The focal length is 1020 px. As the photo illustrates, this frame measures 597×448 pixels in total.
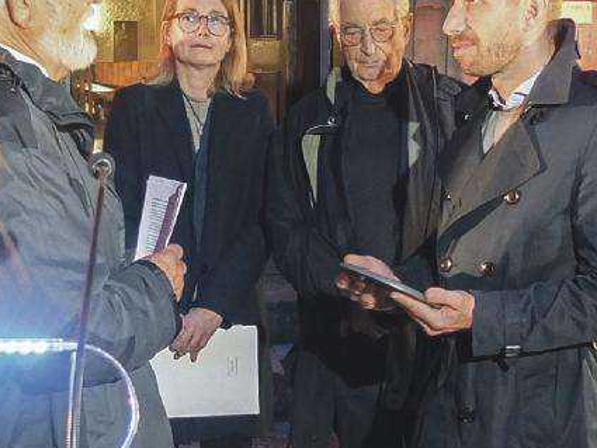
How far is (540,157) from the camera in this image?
7.66ft

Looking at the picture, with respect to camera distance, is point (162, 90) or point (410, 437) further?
point (162, 90)

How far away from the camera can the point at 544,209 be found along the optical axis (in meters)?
2.35

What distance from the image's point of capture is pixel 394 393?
3.00 meters

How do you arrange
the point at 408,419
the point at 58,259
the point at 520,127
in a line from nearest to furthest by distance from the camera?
1. the point at 58,259
2. the point at 520,127
3. the point at 408,419

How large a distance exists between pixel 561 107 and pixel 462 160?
0.29 metres

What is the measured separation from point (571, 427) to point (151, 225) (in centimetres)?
118

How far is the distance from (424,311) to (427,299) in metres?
0.03

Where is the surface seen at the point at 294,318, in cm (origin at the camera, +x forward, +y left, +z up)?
(506, 2, -47)

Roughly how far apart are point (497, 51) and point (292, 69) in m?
4.40

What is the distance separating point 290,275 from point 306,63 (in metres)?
3.73

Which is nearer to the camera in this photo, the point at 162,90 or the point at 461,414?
the point at 461,414

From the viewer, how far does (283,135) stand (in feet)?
10.7

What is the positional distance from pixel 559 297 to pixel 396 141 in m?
0.98

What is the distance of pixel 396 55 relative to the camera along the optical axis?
3176mm

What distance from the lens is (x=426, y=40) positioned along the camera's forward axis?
6.04 meters

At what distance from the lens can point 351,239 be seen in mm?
3137

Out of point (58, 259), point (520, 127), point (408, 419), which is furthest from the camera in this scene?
point (408, 419)

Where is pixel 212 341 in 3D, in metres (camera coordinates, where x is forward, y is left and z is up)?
(3.13, 0.26, -0.36)

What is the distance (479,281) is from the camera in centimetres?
243

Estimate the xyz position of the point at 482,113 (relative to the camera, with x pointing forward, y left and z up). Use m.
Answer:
(2.57, -0.46, 0.28)

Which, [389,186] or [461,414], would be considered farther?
[389,186]

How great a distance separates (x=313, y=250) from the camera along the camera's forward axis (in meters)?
3.13
